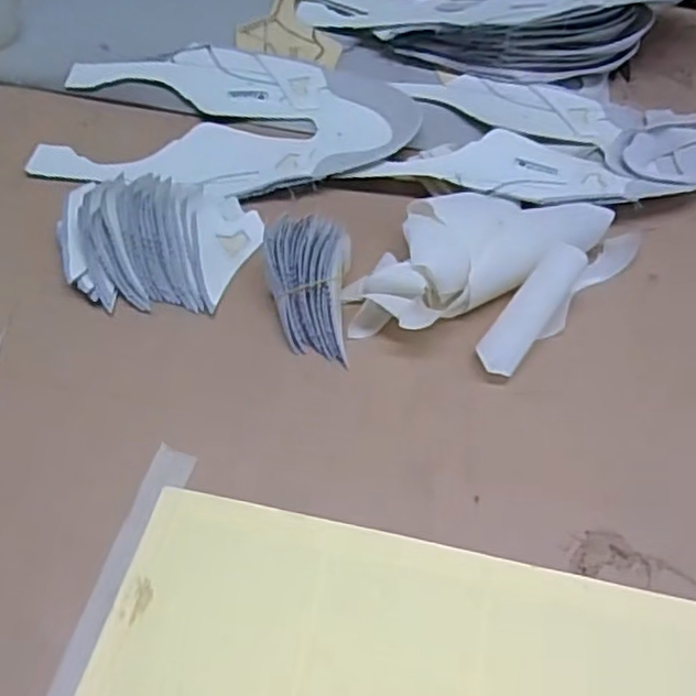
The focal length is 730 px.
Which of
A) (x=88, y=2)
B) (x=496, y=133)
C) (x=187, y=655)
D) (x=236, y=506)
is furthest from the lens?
(x=88, y=2)

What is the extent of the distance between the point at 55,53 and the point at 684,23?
1.947 ft

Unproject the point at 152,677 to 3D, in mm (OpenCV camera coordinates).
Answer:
(-90, 151, 333)

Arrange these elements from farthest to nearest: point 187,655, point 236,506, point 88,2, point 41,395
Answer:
point 88,2 → point 41,395 → point 236,506 → point 187,655

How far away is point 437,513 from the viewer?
390 mm

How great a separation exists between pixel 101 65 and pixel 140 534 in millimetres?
427

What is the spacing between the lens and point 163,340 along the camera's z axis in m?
0.451

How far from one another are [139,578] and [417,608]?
13.9 cm

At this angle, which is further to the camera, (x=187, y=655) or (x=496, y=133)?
(x=496, y=133)

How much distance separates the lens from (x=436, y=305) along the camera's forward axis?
45.9 cm

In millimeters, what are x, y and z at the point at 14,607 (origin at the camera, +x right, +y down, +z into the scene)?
(-163, 127, 355)

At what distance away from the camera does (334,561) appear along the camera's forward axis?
14.49 inches

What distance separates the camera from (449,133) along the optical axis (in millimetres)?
574

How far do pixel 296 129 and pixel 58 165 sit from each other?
0.184 meters

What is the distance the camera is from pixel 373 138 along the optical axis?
575mm

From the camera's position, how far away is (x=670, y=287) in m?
0.498

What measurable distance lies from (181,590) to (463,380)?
0.200 m

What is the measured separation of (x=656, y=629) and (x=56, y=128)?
1.733 feet

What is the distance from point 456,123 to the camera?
0.582 meters

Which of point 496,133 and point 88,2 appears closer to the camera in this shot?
point 496,133

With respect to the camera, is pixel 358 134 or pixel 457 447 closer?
pixel 457 447

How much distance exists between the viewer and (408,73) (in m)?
0.640

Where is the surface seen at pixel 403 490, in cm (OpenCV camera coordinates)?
(3.0, 7.8, 39.8)
